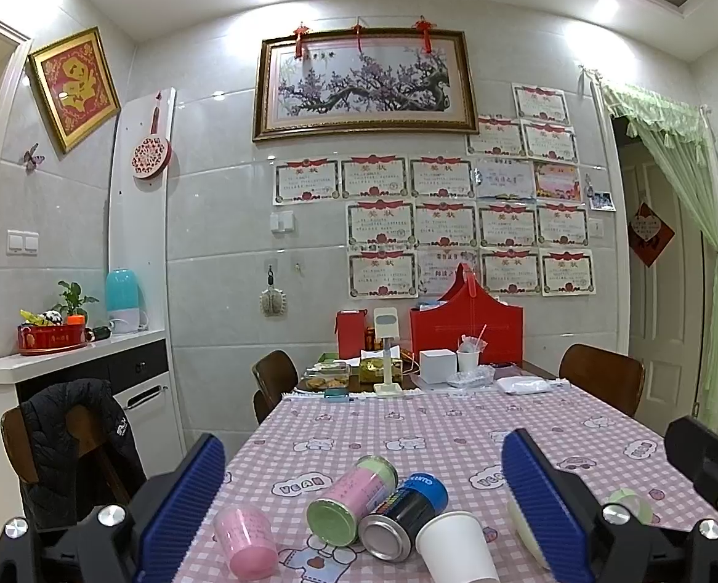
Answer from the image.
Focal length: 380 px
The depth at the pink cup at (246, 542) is 31.1cm.
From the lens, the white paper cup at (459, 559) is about 27.1cm away.
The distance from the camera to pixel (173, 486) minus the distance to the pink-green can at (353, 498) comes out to -30.6cm.
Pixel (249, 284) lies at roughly 157.6cm from the camera.
